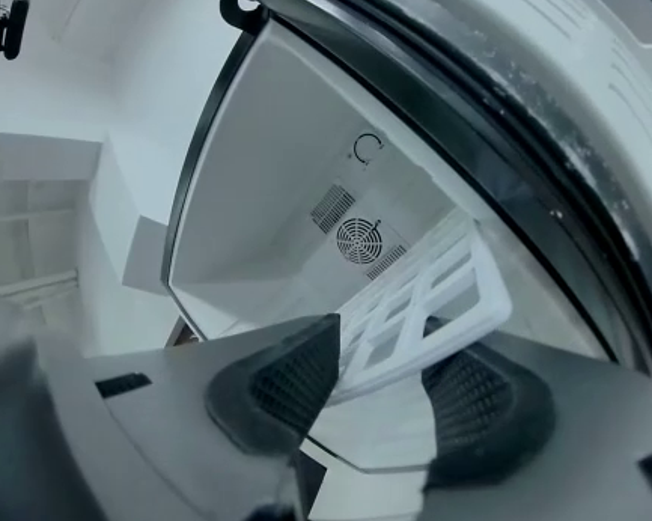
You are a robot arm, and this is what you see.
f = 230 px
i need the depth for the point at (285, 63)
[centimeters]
13.5
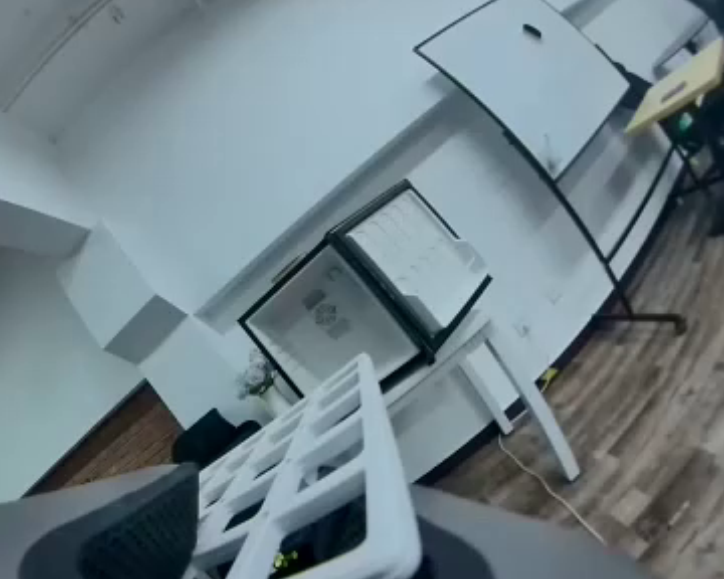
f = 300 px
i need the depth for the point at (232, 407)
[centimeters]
119.2
